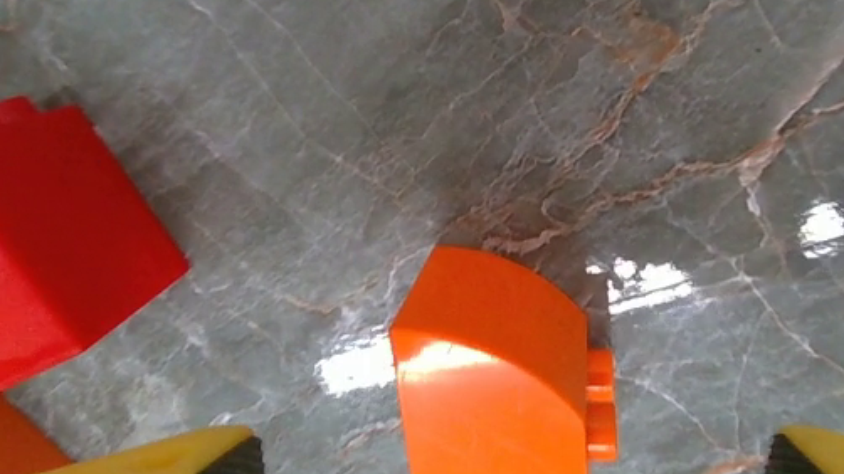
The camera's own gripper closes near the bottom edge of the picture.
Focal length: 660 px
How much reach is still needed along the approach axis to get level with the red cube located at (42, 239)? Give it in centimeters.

2.4cm.

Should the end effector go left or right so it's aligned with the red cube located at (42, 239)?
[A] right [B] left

B

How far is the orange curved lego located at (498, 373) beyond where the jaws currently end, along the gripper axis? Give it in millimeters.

8mm.

